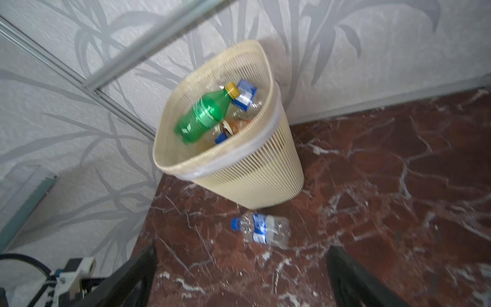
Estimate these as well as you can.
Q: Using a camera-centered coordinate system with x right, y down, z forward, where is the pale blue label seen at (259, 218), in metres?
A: (0.050, 0.144, 0.420)
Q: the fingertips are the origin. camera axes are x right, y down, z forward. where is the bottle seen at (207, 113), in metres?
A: (-0.061, -0.126, 0.242)
